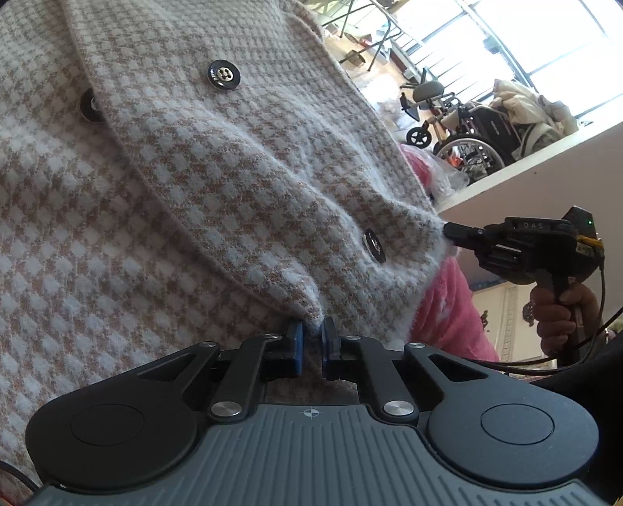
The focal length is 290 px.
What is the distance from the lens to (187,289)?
12.7 cm

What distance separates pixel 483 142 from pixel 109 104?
5.380 feet

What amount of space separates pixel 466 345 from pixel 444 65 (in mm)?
2910

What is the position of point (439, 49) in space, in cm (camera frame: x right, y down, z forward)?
(122.5, -200.6, 209.3)

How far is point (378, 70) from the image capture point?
1.945 meters

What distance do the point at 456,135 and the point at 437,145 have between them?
17.6cm

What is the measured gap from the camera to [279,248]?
0.475 feet

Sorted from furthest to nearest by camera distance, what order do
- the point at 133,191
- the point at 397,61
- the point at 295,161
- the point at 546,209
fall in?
the point at 397,61 > the point at 546,209 > the point at 295,161 > the point at 133,191

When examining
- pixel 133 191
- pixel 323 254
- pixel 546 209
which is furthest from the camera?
pixel 546 209

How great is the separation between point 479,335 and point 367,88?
1.775m

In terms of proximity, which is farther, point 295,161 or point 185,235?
point 295,161

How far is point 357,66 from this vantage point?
169.4cm

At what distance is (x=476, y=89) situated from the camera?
2.144 meters

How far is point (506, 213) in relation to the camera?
1.047m

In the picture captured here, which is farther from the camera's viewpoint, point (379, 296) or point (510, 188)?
point (510, 188)

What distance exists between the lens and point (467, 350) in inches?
12.90

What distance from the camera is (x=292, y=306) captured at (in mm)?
132

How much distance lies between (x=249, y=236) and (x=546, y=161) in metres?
1.225

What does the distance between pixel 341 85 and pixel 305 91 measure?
65 millimetres

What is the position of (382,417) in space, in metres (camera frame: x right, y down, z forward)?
(0.016, 0.038, 0.060)

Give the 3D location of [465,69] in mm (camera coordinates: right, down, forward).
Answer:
(1465, -1796, 2078)

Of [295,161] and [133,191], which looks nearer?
[133,191]

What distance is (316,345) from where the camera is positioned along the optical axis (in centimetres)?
13.7
